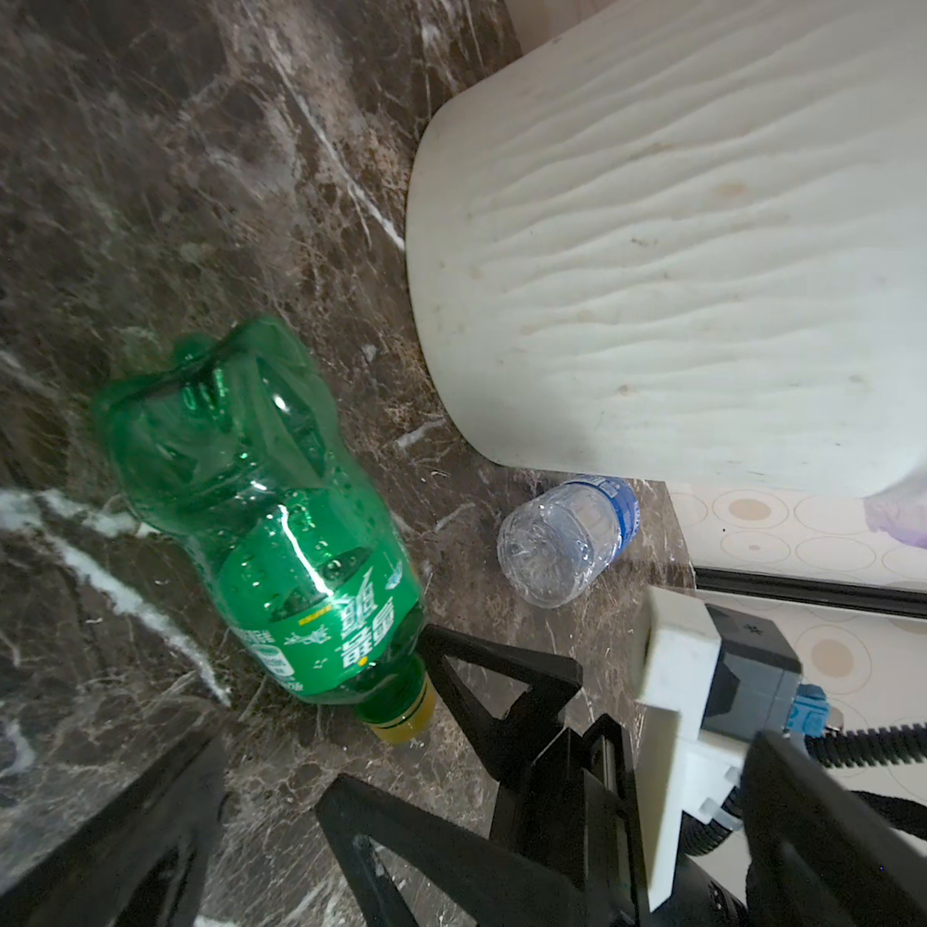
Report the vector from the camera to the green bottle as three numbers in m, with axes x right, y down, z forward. (-0.062, 0.001, 0.132)
